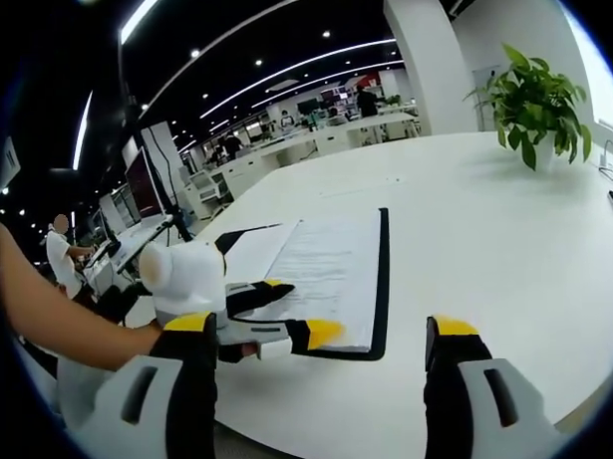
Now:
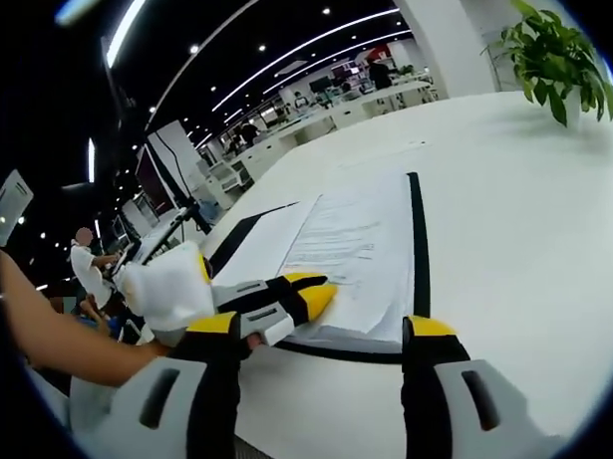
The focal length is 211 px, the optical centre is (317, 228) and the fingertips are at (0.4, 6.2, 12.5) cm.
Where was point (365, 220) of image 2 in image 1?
[339, 248]
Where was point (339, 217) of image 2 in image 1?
[316, 242]
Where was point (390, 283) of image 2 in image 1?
[355, 303]
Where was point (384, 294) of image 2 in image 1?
[350, 312]
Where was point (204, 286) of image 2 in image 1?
[221, 277]
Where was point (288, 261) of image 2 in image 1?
[270, 276]
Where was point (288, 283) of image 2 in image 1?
[270, 287]
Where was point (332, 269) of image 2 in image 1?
[307, 285]
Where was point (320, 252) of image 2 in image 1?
[298, 270]
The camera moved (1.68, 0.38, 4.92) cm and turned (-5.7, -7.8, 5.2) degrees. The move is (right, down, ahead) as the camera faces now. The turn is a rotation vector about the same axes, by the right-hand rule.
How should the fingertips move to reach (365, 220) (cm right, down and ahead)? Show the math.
In image 1: (339, 248)
Lens distortion: small
Without the rotation = (339, 248) rotated by (5.7, 7.8, -5.2) degrees = (369, 224)
Disparity in x = 369 - 365 = 4 px, too small to triangulate
Depth: about 29.3 cm
Right of the camera = (x - centre x) * depth / focal length = (365 - 317) * 29.3 / 211 = 6.7 cm
Down from the camera = (y - centre y) * depth / focal length = (220 - 228) * 29.3 / 211 = -1.1 cm
Offset = (right, down, depth) - fingertips = (6.7, -1.1, 29.3) - (0.4, 6.2, 12.5) = (6.3, -7.3, 16.8) cm
If I closed now, would that point be between the fingertips? no
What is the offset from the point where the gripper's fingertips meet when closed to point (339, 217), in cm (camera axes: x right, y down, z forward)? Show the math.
In image 1: (316, 242)
Lens distortion: small
Without the rotation = (316, 242) rotated by (5.7, 7.8, -5.2) degrees = (345, 220)
Disparity in x = 345 - 339 = 6 px, too small to triangulate
Depth: about 33.0 cm
Right of the camera = (x - centre x) * depth / focal length = (339 - 317) * 33.0 / 211 = 3.4 cm
Down from the camera = (y - centre y) * depth / focal length = (217 - 228) * 33.0 / 211 = -1.7 cm
Offset = (right, down, depth) - fingertips = (3.4, -1.7, 33.0) - (0.4, 6.2, 12.5) = (3.0, -7.9, 20.5) cm
If I closed now, would that point be between the fingertips? no
